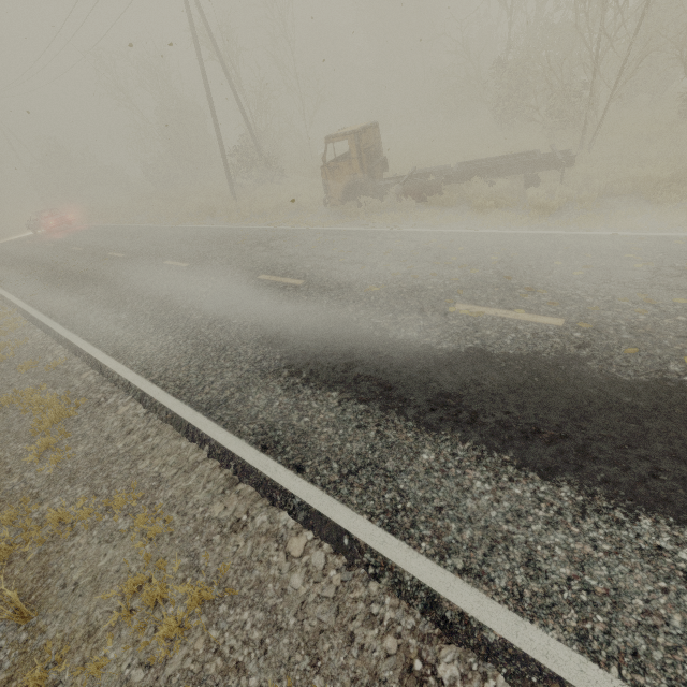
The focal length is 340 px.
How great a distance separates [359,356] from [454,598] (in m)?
3.04

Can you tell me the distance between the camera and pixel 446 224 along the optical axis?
31.2 ft

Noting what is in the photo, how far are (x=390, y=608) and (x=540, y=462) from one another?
71.3 inches

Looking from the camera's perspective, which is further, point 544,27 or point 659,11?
point 544,27

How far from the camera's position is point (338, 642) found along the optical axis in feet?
8.50

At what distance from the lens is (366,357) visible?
194 inches

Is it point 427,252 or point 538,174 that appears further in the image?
point 538,174

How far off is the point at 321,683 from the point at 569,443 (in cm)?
283

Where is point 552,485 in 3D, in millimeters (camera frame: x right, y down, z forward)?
(1809, 1232, 2977)

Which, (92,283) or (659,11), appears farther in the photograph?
(659,11)

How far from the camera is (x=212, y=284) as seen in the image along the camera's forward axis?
28.5 feet

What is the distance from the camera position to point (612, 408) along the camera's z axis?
342 cm

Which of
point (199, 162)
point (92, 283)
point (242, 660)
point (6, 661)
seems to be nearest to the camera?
point (242, 660)

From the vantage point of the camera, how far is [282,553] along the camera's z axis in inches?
126

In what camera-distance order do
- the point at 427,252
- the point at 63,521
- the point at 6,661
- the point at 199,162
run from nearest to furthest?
1. the point at 6,661
2. the point at 63,521
3. the point at 427,252
4. the point at 199,162

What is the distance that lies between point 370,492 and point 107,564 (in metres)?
2.78

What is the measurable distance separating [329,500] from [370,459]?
59 cm

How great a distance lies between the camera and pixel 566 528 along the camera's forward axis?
8.86ft

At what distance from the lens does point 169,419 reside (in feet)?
16.5

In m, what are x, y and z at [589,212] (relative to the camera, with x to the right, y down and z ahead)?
(5.88, -3.14, 8.20)

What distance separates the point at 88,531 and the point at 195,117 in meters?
33.8

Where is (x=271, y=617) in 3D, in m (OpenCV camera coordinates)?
(-0.59, 2.24, 2.81)

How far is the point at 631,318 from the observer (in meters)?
4.41
